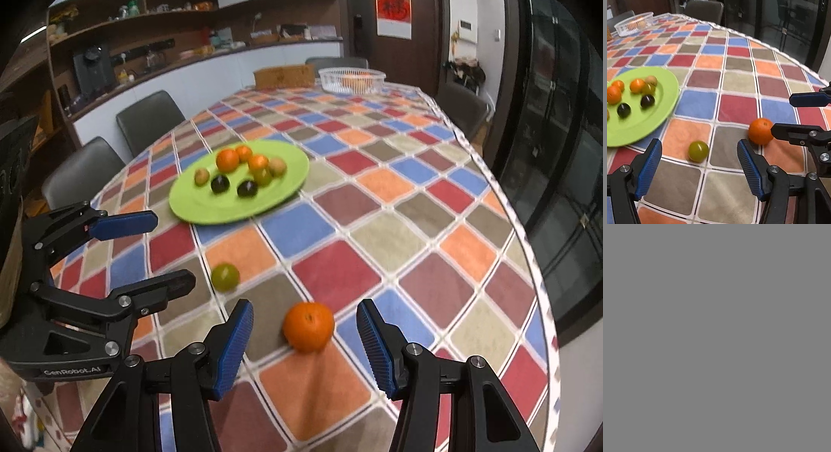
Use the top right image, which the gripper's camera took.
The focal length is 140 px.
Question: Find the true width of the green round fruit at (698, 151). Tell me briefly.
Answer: Just about 2.7 cm.

